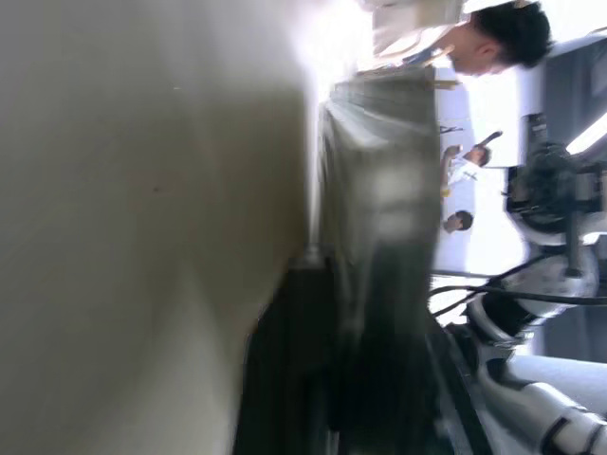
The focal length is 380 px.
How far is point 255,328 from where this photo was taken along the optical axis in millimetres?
70

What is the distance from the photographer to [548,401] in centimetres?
33.5

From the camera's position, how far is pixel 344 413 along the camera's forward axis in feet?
0.212

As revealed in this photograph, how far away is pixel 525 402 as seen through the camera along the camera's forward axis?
34.2 cm

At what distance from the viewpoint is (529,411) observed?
336mm

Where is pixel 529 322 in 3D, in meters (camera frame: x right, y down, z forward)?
(0.227, 0.094, 0.367)

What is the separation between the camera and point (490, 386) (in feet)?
1.176

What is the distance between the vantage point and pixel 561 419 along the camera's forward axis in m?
0.320

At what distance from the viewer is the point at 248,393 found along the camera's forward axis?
6.1 cm

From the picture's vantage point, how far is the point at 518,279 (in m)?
0.364

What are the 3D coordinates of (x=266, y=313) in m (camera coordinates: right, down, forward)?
(-0.007, 0.016, 0.071)

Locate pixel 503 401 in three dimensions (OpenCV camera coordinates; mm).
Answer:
(192, 165, 350)
